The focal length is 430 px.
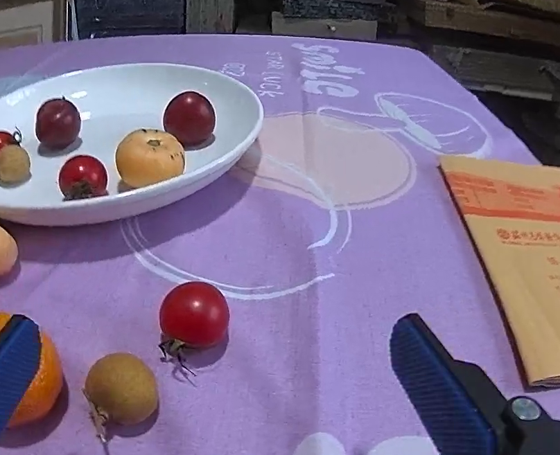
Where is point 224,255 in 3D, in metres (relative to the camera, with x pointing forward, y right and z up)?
(0.238, -0.031, -0.016)

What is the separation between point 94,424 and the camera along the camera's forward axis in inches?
5.86

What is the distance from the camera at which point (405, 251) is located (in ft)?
0.827

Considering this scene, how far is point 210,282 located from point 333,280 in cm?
6.6

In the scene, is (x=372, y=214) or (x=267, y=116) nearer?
(x=372, y=214)

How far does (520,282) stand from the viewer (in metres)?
0.226

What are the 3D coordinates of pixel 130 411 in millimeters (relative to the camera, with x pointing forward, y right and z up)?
(143, -54, -70)

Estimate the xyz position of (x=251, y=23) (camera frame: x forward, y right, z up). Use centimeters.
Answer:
(134.8, -8.0, 69.9)

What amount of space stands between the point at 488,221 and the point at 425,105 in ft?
0.751

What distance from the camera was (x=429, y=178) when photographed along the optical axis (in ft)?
1.065

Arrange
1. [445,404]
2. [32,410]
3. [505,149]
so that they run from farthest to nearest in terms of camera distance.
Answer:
[505,149] → [32,410] → [445,404]

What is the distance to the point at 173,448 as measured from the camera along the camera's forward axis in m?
0.147

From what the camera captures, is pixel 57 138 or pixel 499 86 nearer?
pixel 57 138

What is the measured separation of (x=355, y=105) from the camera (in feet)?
1.429

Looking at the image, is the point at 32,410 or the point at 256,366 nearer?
the point at 32,410

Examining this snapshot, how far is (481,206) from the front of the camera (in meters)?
0.287

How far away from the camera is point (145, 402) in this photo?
0.477 ft

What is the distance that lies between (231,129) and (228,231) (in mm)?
105

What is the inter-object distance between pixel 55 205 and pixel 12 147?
10.0 centimetres

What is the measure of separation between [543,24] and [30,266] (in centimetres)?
154.9

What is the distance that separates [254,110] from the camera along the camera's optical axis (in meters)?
0.318

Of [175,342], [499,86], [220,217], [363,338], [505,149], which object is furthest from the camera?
[499,86]

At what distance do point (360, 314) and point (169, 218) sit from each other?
0.131 m
